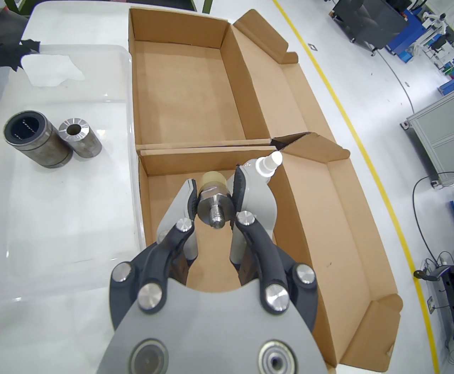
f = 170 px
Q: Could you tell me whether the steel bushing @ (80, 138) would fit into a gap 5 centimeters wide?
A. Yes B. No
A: A. Yes
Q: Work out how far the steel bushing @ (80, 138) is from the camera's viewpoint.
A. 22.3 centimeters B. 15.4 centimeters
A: A. 22.3 centimeters
